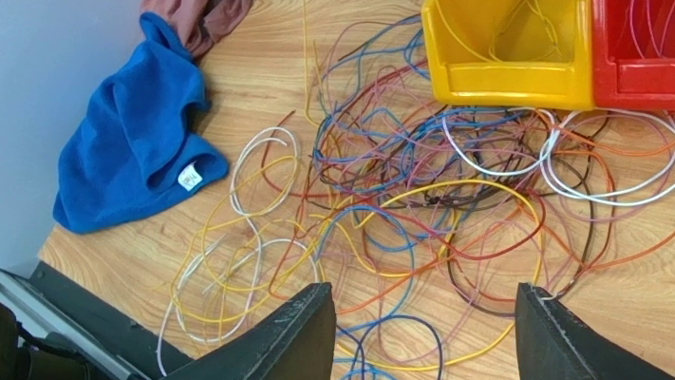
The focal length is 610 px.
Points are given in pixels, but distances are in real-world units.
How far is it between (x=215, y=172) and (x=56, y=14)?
350 mm

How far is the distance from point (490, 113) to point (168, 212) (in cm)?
36.2

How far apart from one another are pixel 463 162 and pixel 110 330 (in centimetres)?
39.3

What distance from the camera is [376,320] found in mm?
422

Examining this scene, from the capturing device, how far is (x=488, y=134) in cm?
43.4

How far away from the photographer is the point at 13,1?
2.563 feet

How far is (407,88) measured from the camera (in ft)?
1.700

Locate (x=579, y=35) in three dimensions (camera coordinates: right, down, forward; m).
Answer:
(0.142, -0.091, 0.348)

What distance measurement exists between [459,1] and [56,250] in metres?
0.570

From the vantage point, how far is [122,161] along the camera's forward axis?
2.406 feet

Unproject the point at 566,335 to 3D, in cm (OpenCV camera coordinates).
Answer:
(3.9, 2.5, 10.0)

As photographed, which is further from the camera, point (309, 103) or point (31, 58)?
point (31, 58)

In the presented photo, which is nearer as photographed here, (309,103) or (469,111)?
(469,111)

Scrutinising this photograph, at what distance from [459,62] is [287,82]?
245 mm

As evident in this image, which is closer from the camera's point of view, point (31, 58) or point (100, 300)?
point (100, 300)

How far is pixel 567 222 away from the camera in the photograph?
14.45 inches

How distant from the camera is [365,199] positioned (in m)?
0.482

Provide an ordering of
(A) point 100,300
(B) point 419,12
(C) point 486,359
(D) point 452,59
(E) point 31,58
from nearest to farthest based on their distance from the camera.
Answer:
1. (C) point 486,359
2. (D) point 452,59
3. (B) point 419,12
4. (A) point 100,300
5. (E) point 31,58

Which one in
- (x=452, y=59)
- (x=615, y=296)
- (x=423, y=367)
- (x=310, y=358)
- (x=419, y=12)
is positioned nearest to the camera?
(x=310, y=358)

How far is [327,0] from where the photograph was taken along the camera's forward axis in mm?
664

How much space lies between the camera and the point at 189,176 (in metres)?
0.633

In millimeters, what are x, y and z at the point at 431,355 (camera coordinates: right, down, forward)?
(60, 106, 382)
